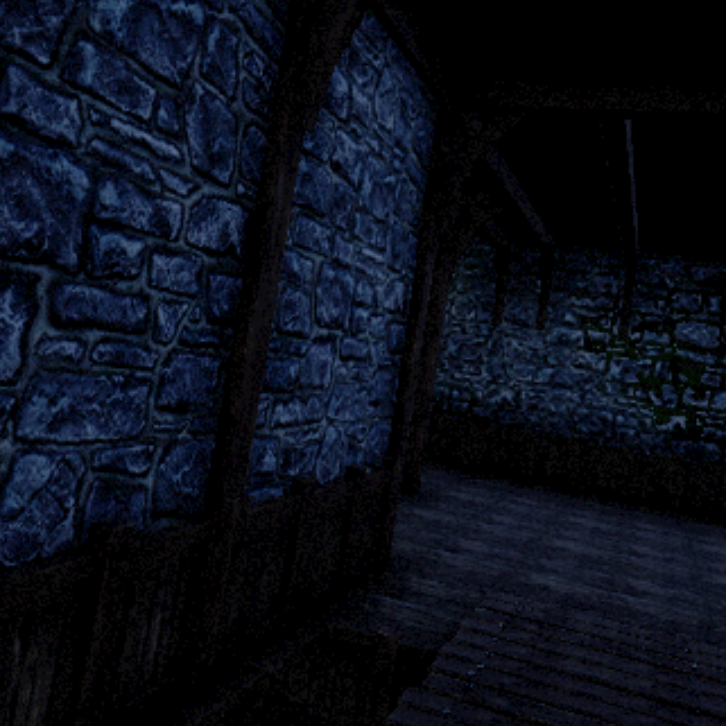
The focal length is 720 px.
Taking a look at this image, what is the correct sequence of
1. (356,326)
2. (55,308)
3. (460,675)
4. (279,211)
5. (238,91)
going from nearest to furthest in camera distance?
(55,308)
(238,91)
(279,211)
(460,675)
(356,326)

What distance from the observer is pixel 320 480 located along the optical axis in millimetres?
5902

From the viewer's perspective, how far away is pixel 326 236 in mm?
5328

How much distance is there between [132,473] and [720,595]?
23.7 feet

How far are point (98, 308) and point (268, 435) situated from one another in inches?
74.4

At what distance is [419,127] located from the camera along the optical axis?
6794mm

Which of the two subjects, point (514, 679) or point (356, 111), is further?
point (356, 111)

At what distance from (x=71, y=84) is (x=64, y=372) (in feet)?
3.97

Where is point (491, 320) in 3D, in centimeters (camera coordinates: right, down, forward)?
(284, -100, 1566)

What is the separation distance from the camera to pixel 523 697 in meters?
4.59

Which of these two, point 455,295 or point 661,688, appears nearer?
point 661,688

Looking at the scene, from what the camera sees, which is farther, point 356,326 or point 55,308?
point 356,326

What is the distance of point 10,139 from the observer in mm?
2752

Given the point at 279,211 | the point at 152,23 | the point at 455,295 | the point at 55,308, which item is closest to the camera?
the point at 55,308

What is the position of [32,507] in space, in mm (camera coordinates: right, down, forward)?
(-1379, 588, 3201)

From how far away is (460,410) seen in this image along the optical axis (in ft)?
52.6

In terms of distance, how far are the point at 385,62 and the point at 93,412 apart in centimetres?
389

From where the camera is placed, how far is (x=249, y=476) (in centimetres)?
485

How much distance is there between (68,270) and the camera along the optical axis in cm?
314

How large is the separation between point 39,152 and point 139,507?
1846 millimetres

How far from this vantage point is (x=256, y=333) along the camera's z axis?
4.41 m

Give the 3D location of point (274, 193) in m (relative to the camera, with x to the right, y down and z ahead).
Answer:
(-0.53, -1.04, 4.34)

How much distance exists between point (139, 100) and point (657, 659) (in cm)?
517
